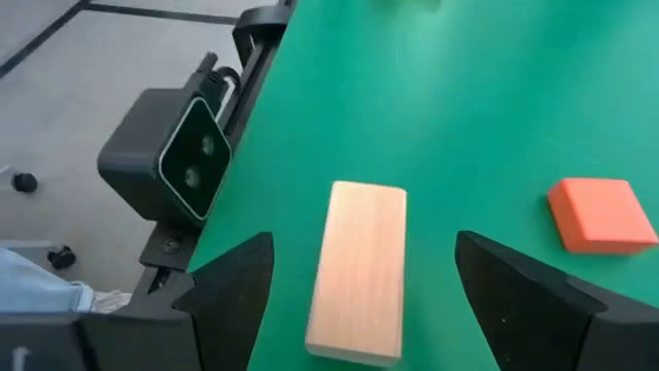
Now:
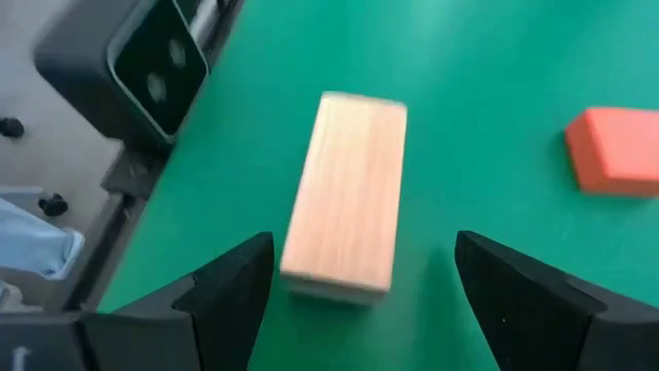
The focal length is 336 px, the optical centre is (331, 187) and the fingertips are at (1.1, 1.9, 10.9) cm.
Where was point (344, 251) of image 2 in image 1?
[358, 321]
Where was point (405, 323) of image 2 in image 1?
out of view
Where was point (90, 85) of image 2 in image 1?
[139, 181]
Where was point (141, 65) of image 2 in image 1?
[181, 161]
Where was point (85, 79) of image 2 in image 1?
[136, 177]
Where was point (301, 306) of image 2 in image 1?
[319, 363]
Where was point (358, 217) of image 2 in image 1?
[370, 291]
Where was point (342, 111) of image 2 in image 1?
[351, 198]
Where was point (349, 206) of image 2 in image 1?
[362, 278]
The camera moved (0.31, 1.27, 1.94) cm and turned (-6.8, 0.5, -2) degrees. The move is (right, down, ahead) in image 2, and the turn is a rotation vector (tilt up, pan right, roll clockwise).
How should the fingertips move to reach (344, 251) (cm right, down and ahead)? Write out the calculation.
Same point in image 1: (358, 321)
Lens distortion: small
With the camera's turn undone = (358, 321) rotated by (6.8, -0.5, 2) degrees = (350, 277)
Disparity in y = 277 - 251 = 26 px
Pixels from centre = 277 - 187 = 90 px
Depth = (focal length · move down - pixels from centre · move ahead) / disparity = (336 · 1.27 - 90 · 1.94) / 26 = (426.72 - 174.6) / 26 = 252.12 / 26 = 9.7 cm
Right of the camera = (x - centre x) · depth / focal length = (344 - 331) · 9.7 / 336 = 0.4 cm
Down from the camera = (y - centre y) · depth / focal length = (251 - 187) · 9.7 / 336 = 1.8 cm
From the fingertips = (right, down, depth) - fingertips = (0.4, 1.8, 9.7) - (1.1, 1.9, 10.9) = (-0.7, -0.1, -1.2) cm
Would closing now pinch that exact spot? yes
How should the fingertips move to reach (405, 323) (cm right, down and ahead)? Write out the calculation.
Same point in image 1: out of view, so can't triangulate
Depth ≈ 11.0 cm
Right of the camera = (x - centre x) · depth / focal length = (405 - 331) · 11.0 / 336 = 2.4 cm
Down from the camera = (y - centre y) · depth / focal length = (323 - 187) · 11.0 / 336 = 4.5 cm
From the fingertips = (right, down, depth) - fingertips = (2.4, 4.5, 11.0) - (1.1, 1.9, 10.9) = (1.3, 2.6, 0.1) cm
Would closing now pinch that exact spot? no
